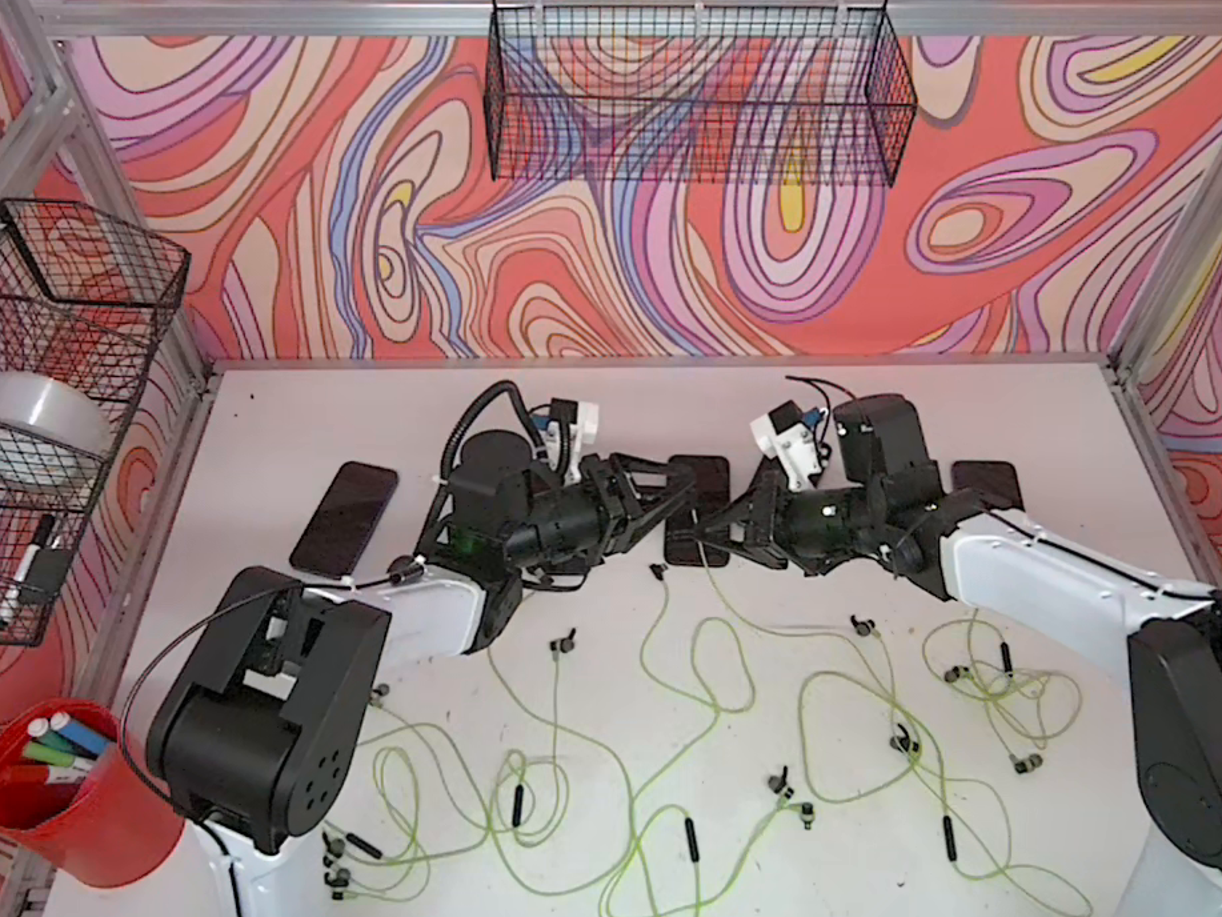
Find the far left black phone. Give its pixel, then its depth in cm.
(340, 528), 104.5 cm
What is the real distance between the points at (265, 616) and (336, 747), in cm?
8.3
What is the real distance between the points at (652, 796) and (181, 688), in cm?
48.5
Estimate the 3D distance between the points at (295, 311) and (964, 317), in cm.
83.3
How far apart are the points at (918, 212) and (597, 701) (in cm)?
65.3
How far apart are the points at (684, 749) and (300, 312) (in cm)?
70.6
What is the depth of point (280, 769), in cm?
50.3
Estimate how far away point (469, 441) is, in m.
0.770
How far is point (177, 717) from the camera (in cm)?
52.0
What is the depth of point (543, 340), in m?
1.246
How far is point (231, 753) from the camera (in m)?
0.510
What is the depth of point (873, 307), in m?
1.205
